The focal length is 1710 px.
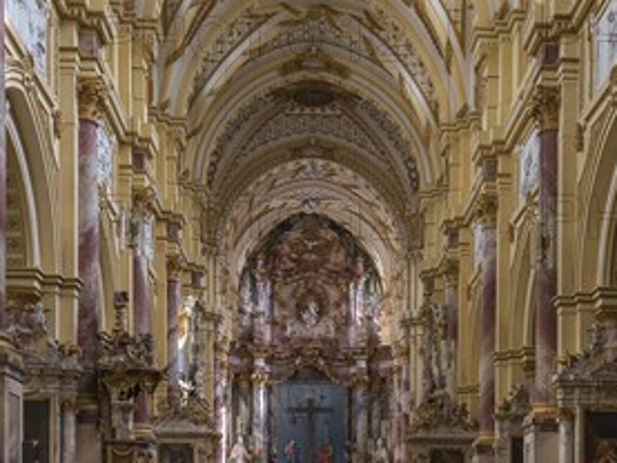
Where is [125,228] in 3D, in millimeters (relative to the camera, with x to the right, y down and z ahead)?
(-3471, -62, 32628)

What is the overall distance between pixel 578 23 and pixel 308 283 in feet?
142

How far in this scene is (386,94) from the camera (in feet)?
165

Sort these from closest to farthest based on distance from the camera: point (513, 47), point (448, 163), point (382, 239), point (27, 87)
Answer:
1. point (27, 87)
2. point (513, 47)
3. point (448, 163)
4. point (382, 239)

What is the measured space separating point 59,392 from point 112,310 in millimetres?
7845

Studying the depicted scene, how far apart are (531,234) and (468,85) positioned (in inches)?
393

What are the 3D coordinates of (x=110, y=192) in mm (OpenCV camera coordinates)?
(-3567, -700, 30910)

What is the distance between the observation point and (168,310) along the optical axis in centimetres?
4242

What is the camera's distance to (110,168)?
30938mm

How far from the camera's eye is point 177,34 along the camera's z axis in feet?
134

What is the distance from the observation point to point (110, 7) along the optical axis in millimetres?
30826

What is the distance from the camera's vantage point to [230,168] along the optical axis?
5606cm

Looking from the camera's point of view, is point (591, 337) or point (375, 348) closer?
point (591, 337)

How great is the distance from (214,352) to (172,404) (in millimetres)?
17974

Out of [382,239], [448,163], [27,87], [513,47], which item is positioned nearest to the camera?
[27,87]

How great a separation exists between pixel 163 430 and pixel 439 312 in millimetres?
9272

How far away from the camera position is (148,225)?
121 feet

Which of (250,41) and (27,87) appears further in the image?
(250,41)

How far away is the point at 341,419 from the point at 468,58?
94.7 ft

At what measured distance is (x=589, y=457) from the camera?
899 inches

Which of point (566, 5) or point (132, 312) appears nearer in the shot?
point (566, 5)

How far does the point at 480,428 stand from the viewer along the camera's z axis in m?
35.2

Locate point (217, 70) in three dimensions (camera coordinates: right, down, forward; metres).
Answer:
(-2.44, -4.32, 46.02)
